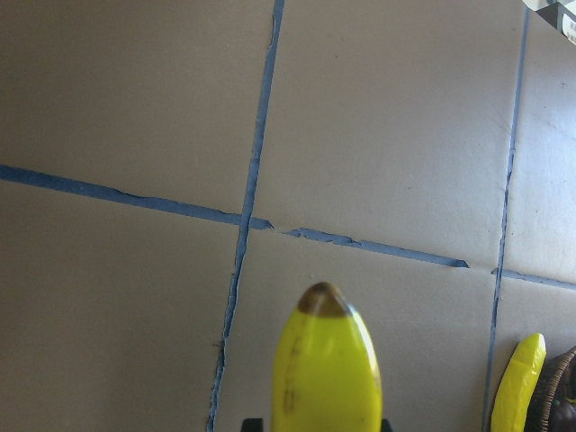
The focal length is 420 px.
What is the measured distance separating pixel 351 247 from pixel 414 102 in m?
0.193

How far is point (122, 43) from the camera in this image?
323 mm

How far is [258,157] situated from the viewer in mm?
385

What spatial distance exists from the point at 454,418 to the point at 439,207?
0.880 feet

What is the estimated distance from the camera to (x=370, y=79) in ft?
1.499

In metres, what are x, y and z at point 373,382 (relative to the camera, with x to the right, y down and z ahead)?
(0.027, 0.052, 0.133)

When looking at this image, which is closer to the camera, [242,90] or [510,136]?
[242,90]

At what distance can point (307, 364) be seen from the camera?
0.426ft

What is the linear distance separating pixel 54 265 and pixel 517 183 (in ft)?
1.933

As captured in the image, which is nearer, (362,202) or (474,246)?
(362,202)

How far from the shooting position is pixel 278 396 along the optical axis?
133 mm

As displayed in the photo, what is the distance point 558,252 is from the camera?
0.666 m

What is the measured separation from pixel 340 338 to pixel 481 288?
0.490 meters

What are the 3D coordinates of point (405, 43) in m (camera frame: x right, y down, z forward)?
(0.136, -0.203, 0.485)

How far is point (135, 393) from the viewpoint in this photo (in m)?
0.327

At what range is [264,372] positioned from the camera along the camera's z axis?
1.268 ft

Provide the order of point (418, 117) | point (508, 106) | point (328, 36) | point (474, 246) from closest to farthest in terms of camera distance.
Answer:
point (328, 36) < point (418, 117) < point (474, 246) < point (508, 106)

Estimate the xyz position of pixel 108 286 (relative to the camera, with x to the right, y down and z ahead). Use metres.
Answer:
(-0.136, 0.052, 0.317)

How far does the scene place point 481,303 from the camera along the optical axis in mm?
560

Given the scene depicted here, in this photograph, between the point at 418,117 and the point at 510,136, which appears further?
the point at 510,136

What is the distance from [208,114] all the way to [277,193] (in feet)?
0.310

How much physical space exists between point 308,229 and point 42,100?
0.245 metres

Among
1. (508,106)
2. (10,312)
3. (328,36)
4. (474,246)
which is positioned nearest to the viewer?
(10,312)
